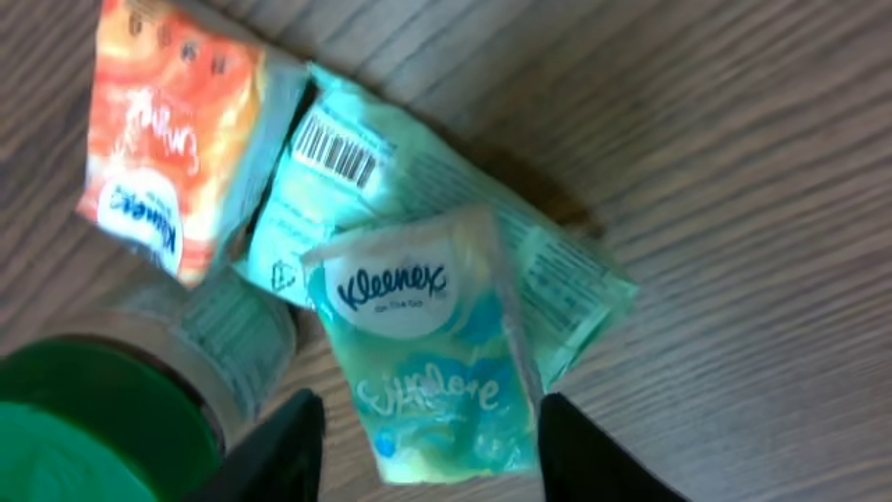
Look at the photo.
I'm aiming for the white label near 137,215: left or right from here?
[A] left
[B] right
A
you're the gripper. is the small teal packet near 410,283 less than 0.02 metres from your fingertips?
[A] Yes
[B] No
B
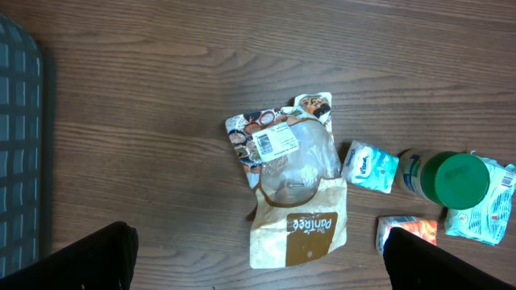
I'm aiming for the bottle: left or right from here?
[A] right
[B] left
A
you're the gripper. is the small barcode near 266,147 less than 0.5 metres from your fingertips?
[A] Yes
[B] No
A
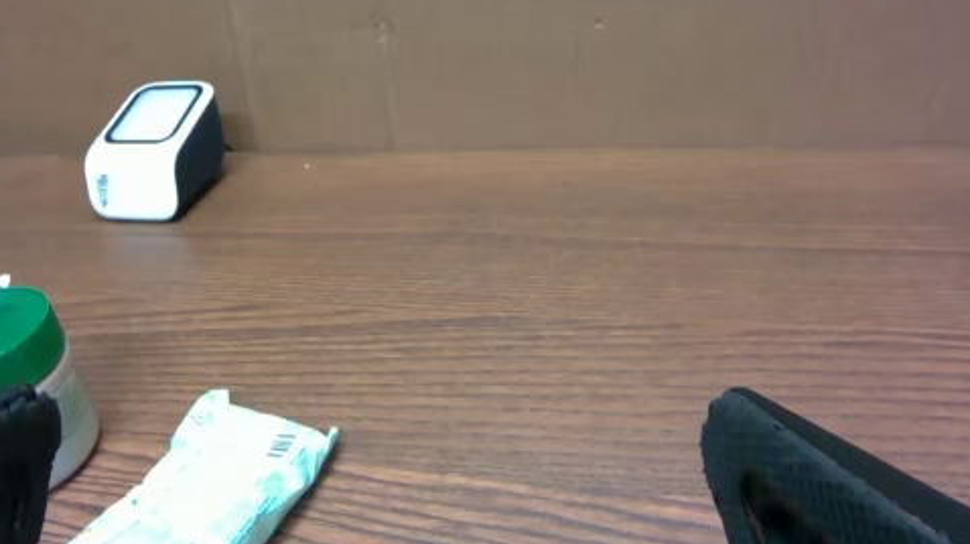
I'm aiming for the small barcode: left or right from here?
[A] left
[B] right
A
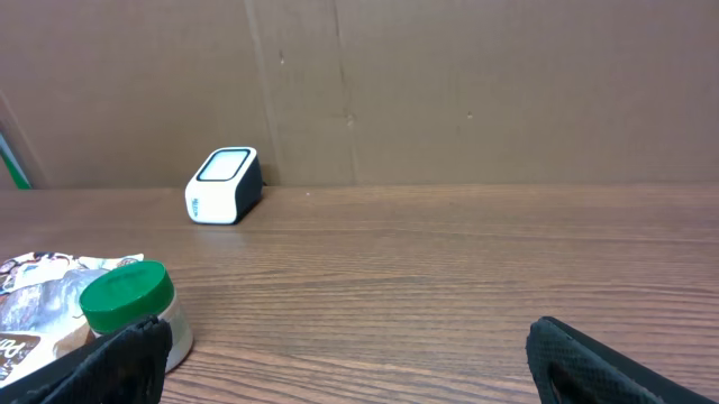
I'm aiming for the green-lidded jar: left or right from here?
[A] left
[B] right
A
